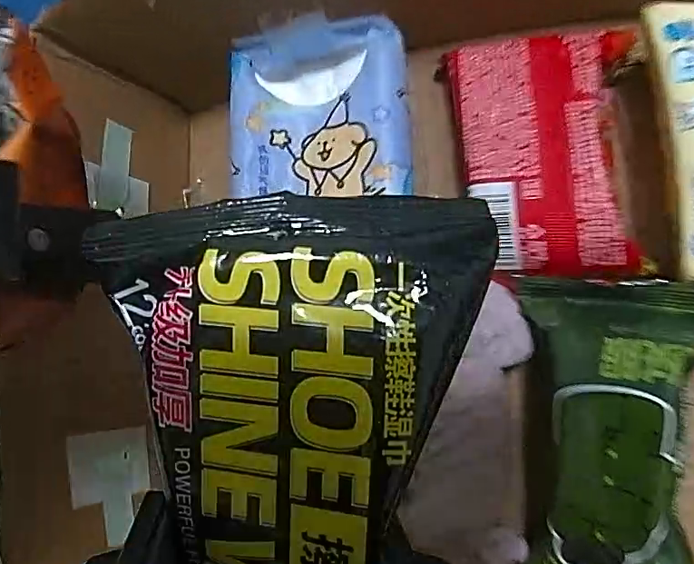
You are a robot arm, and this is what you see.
The black wipes pack @ (298,420) has a depth from the camera of 3.4 in.
Looking through the camera, the pale blue pack @ (325,112) is about 7.4 in away.
The range from the camera to the red pack @ (533,148) is 6.7 in.
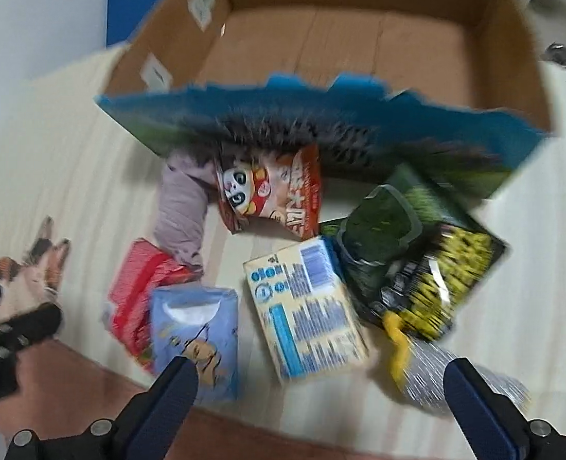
Pixel (257,104) has a depth from the camera of 7.5 in.
Looking through the camera, pixel (357,302) is about 10.0 in away.
The range from the camera to pixel (69,400) is 12.2 in.
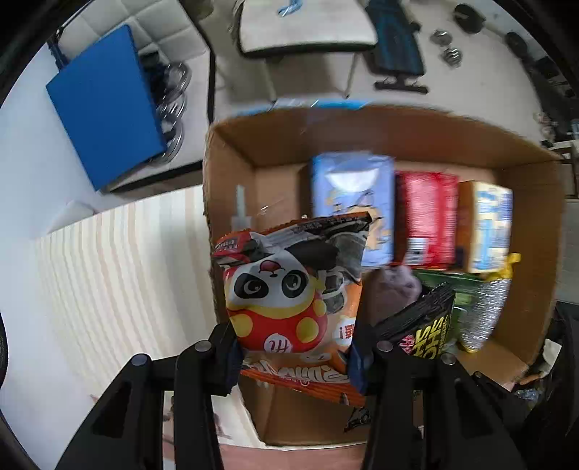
The orange-and-red snack bag @ (293,300) has a depth from the camera of 3.1 in.
Looking through the camera, the cardboard box @ (232,152) is about 5.9 in away.
The range from the camera to pixel (336,221) is 3.3 in.
